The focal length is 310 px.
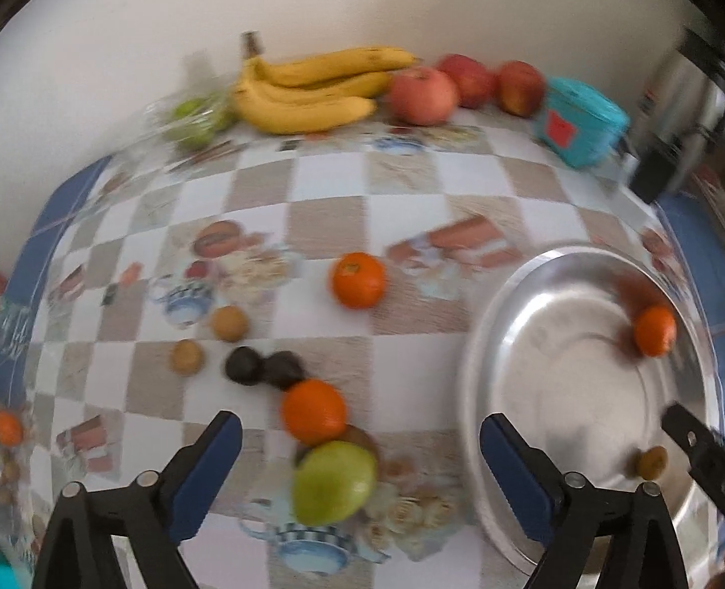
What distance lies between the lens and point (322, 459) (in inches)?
5.39

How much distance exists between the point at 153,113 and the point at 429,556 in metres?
0.615

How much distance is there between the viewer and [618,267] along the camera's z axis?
180 millimetres

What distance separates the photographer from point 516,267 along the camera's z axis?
7.01 inches

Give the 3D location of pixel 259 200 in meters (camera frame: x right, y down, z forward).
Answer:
(-0.093, -0.088, 0.264)

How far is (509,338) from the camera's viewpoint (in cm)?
18.4

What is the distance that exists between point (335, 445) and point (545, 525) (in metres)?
0.111

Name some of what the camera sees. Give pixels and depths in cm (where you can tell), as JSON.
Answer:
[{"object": "orange", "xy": [314, 411], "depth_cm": 15.0}, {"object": "steel bowl", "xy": [504, 334], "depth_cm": 18.2}, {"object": "green fruit", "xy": [333, 481], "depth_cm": 12.9}, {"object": "small brown fruit", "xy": [652, 462]}, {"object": "teal box", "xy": [579, 122], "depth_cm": 22.3}]

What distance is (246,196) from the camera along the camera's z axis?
0.269m

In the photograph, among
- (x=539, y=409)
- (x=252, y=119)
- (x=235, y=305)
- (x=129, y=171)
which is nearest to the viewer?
(x=539, y=409)

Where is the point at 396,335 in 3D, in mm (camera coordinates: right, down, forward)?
(22, 26, 198)

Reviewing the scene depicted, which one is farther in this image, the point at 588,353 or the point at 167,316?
the point at 167,316

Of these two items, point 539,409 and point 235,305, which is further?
point 235,305

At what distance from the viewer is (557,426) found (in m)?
0.159

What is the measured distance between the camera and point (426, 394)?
0.179 meters

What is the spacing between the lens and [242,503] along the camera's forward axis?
15.1 cm

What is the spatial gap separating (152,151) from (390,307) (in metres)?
0.440

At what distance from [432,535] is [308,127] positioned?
1.224ft
